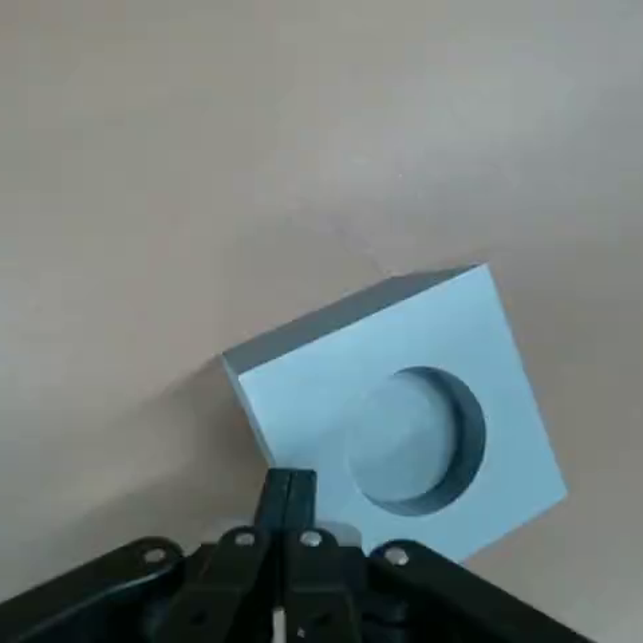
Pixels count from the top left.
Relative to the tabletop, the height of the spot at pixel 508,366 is 7.4 cm.
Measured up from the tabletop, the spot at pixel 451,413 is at 6.2 cm.
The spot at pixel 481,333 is 7.4 cm above the tabletop.
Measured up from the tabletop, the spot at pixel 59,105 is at 0.0 cm.
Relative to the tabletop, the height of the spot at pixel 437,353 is 7.4 cm.
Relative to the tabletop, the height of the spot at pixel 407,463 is 6.2 cm.
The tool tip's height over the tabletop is 7.7 cm.
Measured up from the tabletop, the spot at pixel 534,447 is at 7.4 cm.
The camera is 22.7 cm above the tabletop.
